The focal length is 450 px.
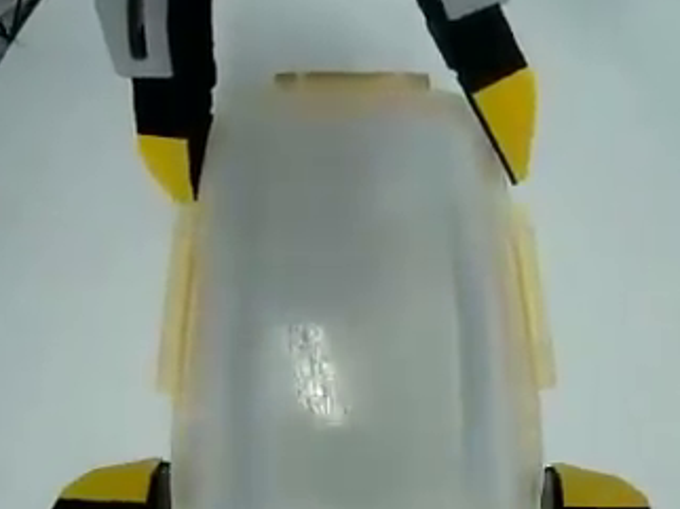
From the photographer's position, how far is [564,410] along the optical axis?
0.595ft

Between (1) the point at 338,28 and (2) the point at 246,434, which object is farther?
(1) the point at 338,28

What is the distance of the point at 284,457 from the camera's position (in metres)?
0.167

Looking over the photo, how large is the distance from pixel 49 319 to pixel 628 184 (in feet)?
1.137

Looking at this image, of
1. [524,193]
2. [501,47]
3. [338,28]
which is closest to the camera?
[501,47]

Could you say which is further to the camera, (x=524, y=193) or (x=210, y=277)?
(x=524, y=193)

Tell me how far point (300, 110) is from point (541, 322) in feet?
0.507

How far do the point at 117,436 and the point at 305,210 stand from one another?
0.140 m

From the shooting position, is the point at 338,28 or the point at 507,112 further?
the point at 338,28

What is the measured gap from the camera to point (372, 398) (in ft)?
0.581

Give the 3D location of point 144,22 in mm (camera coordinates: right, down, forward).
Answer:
(-61, -72, 116)

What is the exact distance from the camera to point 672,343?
192 mm

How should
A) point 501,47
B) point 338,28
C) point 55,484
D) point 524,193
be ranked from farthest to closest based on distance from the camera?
point 338,28
point 524,193
point 55,484
point 501,47

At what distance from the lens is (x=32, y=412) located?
0.589ft

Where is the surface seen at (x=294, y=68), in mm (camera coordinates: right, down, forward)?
(-30, -120, 270)

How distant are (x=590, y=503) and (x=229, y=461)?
0.457 feet

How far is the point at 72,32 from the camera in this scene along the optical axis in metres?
0.306

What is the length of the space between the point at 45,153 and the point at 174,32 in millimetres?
195

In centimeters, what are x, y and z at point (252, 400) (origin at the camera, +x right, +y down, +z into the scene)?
(-3.7, 6.1, 17.6)

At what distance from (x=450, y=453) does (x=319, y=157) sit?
145mm

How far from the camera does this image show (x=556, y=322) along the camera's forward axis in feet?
0.656

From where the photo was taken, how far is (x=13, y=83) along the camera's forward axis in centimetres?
28.2

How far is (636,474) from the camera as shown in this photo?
0.542ft
